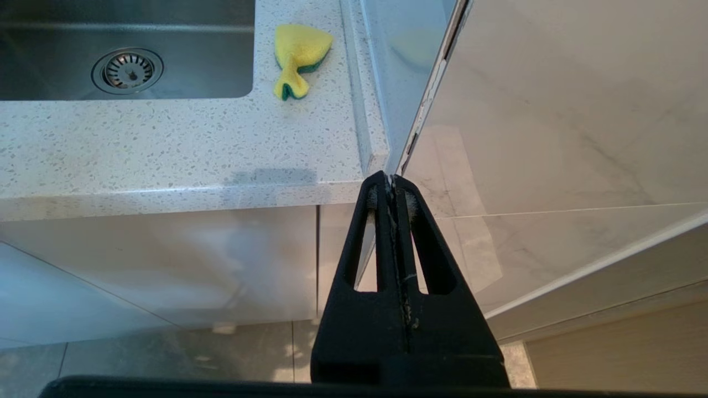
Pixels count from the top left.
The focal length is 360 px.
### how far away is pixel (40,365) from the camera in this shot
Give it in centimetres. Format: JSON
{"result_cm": 86.7}

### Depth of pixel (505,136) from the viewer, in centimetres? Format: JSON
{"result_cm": 24.3}

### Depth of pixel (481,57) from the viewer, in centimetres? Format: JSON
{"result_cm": 18.4}

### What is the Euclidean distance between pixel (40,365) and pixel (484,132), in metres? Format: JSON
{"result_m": 1.153}

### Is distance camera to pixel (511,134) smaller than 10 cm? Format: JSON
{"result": false}

